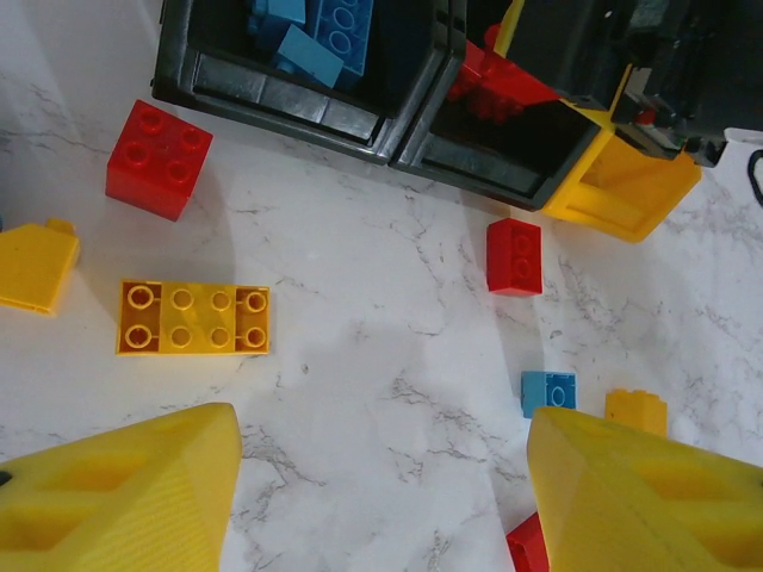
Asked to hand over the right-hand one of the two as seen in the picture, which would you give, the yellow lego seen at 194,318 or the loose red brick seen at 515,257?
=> the loose red brick
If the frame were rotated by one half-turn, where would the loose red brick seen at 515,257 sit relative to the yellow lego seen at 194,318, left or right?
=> left
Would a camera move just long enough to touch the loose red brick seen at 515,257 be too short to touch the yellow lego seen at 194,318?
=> no
